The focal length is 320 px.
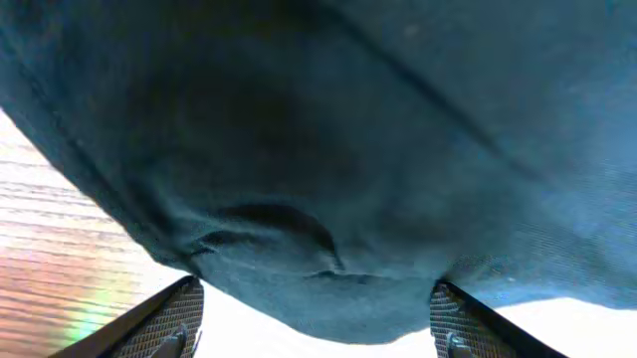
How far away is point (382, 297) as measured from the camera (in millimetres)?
111

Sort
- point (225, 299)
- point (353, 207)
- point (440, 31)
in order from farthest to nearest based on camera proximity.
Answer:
point (225, 299), point (353, 207), point (440, 31)

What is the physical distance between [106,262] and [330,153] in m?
0.09

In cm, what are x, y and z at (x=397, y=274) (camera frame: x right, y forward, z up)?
(2.5, 10.4, -3.0)

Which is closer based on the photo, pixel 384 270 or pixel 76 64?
pixel 76 64

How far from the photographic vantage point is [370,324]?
4.61 inches

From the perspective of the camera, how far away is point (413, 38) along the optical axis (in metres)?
0.07

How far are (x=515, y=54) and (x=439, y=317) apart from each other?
0.07 meters

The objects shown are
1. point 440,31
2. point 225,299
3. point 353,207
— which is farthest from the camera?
point 225,299

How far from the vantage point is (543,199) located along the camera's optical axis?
0.09 m

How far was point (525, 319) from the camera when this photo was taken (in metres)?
0.13

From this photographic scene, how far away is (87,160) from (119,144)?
1.2 centimetres

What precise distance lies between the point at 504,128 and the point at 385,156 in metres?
0.03

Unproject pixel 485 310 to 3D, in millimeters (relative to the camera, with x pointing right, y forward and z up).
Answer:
(37, 72, -29)

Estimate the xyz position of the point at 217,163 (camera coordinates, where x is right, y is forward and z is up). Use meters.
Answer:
(-0.027, 0.086, 0.004)

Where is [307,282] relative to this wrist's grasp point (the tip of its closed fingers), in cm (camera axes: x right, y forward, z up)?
(-0.4, 1.3, -0.1)

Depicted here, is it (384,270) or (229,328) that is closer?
(384,270)

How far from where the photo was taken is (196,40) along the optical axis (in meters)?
0.07

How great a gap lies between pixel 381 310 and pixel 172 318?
0.07m

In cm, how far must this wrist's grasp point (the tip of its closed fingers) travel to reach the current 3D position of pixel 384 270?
2.3

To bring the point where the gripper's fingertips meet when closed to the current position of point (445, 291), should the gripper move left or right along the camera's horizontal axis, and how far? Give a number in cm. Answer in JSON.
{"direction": "right", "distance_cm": 3.6}

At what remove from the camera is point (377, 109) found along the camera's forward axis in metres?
0.08

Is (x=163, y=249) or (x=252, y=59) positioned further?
(x=163, y=249)

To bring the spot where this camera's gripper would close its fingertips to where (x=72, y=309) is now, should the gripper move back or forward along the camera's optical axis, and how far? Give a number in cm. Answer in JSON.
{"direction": "forward", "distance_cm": 2.6}

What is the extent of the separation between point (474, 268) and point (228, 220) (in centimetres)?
7.8

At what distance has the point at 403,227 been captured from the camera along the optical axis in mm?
95

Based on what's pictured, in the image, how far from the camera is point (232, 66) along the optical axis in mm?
72
